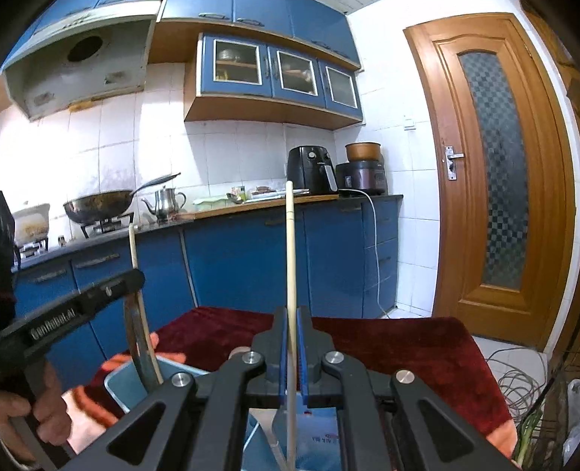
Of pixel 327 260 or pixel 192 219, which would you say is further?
pixel 327 260

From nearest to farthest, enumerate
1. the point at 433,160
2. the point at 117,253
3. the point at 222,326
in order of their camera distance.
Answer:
the point at 222,326, the point at 117,253, the point at 433,160

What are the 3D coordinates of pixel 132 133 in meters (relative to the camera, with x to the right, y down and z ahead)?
(-0.794, -0.544, 0.888)

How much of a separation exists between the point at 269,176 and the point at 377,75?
41.02 inches

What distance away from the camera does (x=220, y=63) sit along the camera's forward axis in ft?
2.695

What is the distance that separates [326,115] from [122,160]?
1.189 meters

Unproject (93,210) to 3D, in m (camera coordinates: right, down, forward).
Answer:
(-0.672, -0.105, 0.572)

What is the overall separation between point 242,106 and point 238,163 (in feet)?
1.113

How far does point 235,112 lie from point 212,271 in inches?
33.78

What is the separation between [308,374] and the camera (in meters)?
0.072

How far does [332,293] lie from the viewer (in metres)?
1.043

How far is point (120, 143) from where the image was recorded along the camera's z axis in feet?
2.803

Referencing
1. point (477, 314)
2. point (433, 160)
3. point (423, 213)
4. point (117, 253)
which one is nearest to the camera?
point (117, 253)

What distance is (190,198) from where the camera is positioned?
1.103 meters

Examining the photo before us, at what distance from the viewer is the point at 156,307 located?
1.965 feet

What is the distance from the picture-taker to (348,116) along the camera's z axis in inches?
51.32

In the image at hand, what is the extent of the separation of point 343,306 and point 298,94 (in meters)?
1.139

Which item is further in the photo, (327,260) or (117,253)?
(327,260)

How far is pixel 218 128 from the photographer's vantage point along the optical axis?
3.787ft

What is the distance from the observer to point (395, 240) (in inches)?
52.83

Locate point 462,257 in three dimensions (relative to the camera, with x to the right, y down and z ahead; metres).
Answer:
(0.918, 0.093, 0.965)

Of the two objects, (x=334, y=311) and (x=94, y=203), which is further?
(x=334, y=311)

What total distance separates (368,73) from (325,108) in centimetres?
52.2
